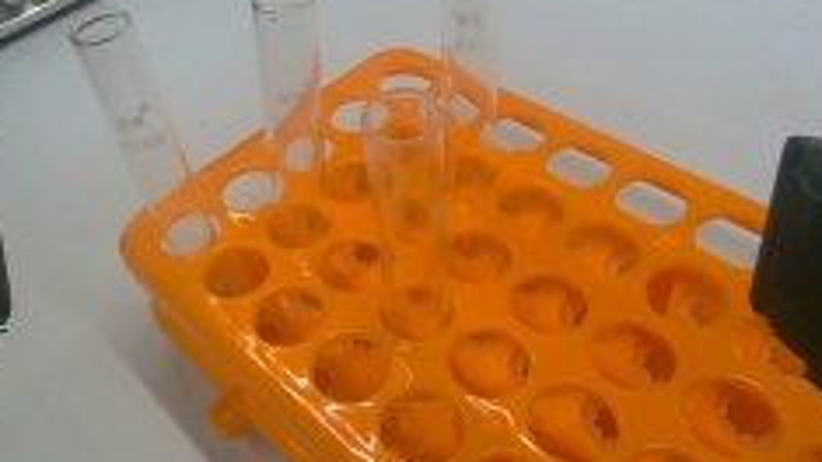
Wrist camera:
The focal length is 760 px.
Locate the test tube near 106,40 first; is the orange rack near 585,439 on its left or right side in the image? Right
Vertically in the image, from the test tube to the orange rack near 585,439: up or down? Down
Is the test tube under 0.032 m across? Yes
